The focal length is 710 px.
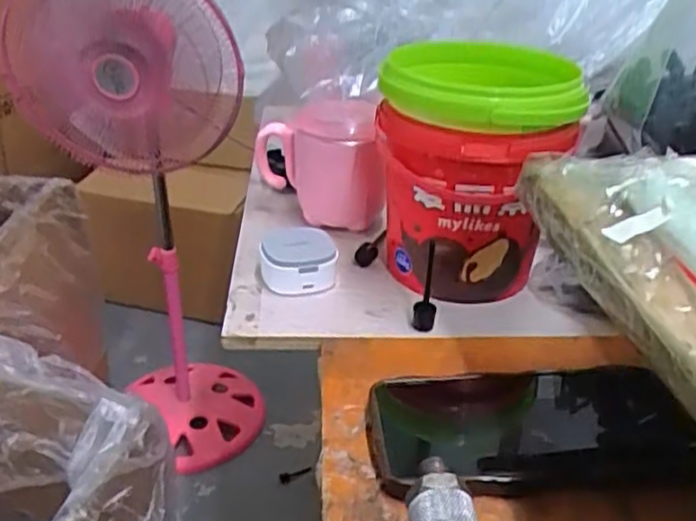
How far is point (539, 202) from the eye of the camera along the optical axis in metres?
0.355

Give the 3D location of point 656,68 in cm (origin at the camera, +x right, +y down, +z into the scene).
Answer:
(20.3, -12.6, 46.6)

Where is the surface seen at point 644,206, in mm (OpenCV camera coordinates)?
(122, -22, 293)

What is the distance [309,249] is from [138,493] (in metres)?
0.354

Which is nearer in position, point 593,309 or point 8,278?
point 593,309

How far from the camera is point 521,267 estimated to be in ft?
1.587

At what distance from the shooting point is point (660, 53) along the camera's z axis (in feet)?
1.463

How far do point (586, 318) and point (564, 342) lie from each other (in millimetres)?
35

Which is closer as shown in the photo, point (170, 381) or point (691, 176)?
point (691, 176)

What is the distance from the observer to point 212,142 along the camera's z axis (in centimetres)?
127.4

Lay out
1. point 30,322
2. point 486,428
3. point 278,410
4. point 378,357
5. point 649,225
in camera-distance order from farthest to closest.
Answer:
point 278,410
point 30,322
point 486,428
point 378,357
point 649,225

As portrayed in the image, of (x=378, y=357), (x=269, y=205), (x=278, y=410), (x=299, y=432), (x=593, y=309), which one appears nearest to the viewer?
(x=378, y=357)

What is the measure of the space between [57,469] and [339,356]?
48.7cm

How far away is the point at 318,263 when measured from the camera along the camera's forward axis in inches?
19.18

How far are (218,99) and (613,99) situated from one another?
0.806 metres

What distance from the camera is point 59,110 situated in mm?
1049

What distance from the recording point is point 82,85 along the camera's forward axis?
3.404ft

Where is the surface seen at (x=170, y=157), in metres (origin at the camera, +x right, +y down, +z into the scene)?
(-0.333, -0.193, 1.332)

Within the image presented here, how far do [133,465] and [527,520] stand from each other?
0.474m

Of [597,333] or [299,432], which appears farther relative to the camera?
[299,432]

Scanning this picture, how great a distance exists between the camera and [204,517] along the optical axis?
1.227 meters

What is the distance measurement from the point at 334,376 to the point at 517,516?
13.7 cm

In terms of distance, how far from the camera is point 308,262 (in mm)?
487
